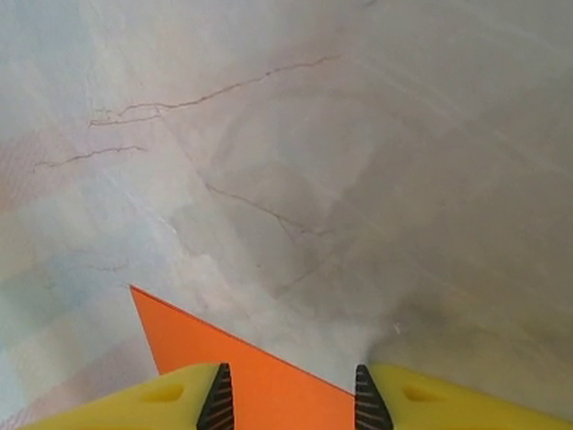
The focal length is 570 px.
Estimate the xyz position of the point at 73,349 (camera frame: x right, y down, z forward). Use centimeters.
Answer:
(-8.1, 5.1, 21.9)

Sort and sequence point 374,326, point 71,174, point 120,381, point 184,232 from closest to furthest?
point 374,326
point 184,232
point 71,174
point 120,381

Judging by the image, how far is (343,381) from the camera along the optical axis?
3.96 inches

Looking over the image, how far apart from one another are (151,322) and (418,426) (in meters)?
0.10

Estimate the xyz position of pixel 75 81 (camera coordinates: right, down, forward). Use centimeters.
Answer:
(-4.6, -2.9, 12.2)

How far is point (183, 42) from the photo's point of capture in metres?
0.09

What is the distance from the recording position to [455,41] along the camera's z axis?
0.191ft

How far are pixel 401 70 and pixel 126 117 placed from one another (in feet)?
0.22

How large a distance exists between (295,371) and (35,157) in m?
0.10

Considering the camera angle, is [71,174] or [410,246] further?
[71,174]

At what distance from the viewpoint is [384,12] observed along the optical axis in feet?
0.20

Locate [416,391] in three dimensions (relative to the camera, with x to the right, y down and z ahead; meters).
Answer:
(0.018, 0.024, 0.080)

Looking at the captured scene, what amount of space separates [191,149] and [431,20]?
54 mm

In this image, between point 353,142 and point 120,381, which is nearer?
point 353,142

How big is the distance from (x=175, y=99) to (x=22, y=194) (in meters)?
0.11

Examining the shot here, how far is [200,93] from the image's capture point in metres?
0.09

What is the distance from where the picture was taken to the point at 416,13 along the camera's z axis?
6.0 centimetres

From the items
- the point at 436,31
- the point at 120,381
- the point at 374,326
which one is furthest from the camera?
the point at 120,381

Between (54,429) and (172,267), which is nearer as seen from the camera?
(54,429)

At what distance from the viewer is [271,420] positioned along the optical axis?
12.8cm

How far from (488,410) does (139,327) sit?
0.11 metres

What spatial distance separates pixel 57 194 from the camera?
0.16m

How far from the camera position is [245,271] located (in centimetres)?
10.7
